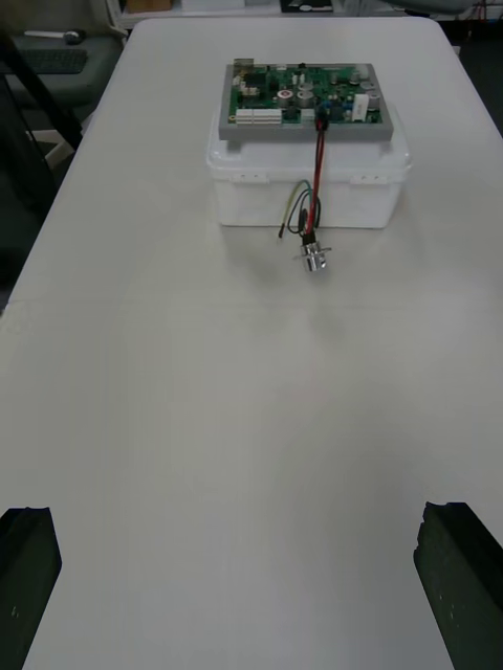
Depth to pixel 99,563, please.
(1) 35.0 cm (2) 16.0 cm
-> 1
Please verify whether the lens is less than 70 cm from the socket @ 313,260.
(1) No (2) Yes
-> 2
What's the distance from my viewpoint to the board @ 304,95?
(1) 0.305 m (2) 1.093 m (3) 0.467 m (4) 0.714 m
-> 3
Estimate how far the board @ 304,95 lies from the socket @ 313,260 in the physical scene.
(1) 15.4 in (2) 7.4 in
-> 2
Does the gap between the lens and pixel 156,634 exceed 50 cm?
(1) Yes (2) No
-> 2
